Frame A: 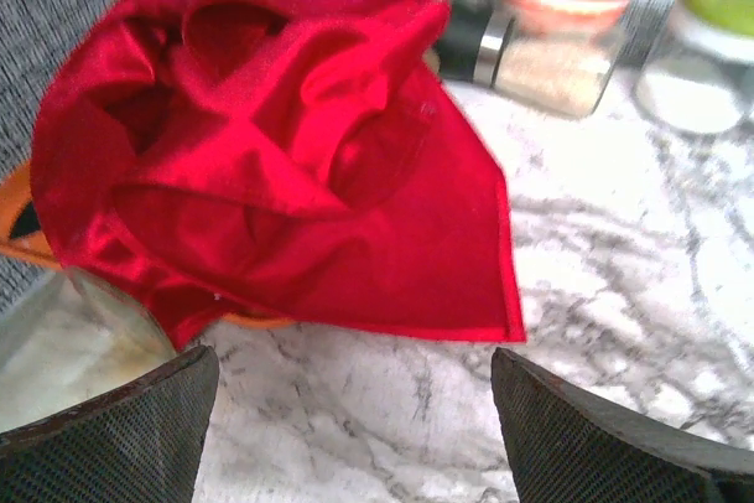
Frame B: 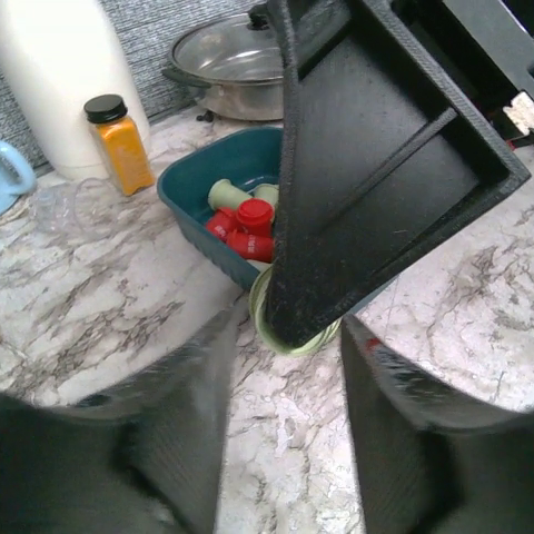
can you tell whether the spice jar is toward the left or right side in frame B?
left
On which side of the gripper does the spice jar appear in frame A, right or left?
right
